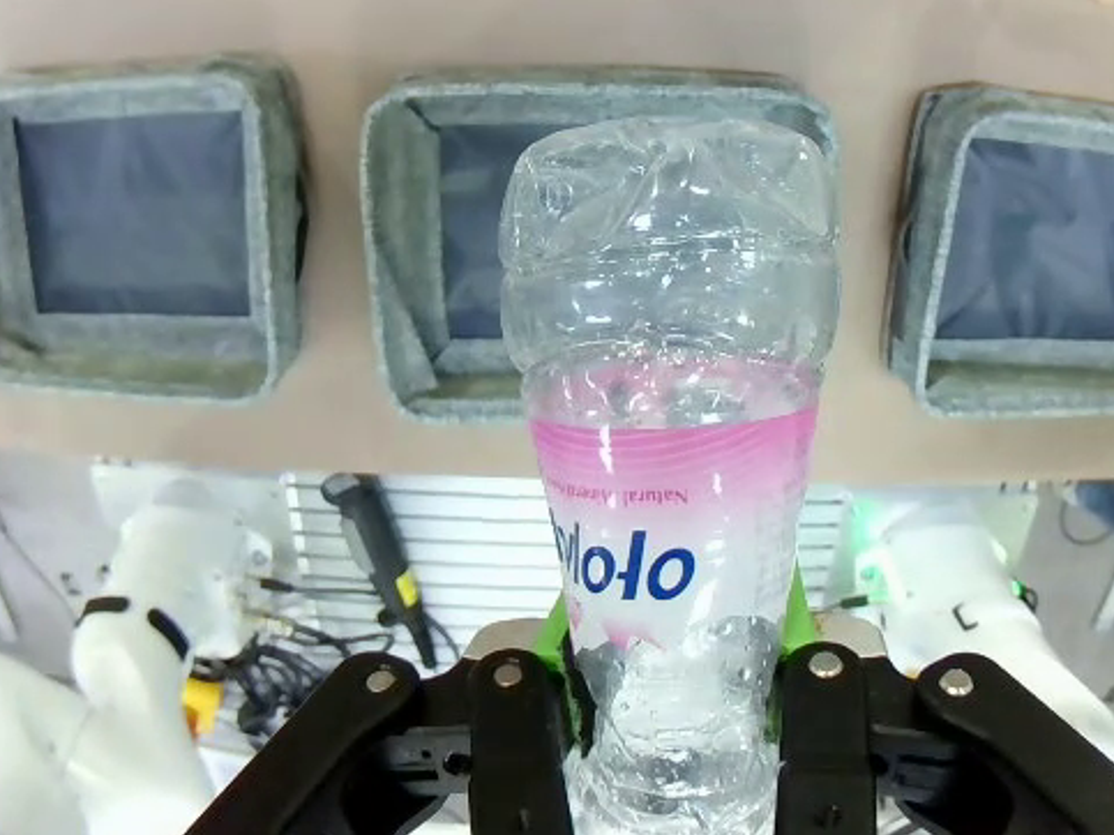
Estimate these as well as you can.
**Question:** In the actual world, the pink label at x=672, y=520 is how far from the bottle at x=667, y=243? Measure in cm.
**Answer:** 3.4 cm

**Question:** is the pink label thinner than 2 cm across
**Answer:** No

**Question:** Tell me the distance from the camera to the pink label. Measure in cm.
**Answer:** 10.1 cm

**Question:** Tell me the distance from the camera to the bottle at x=667, y=243. Measure in cm.
**Answer:** 9.9 cm

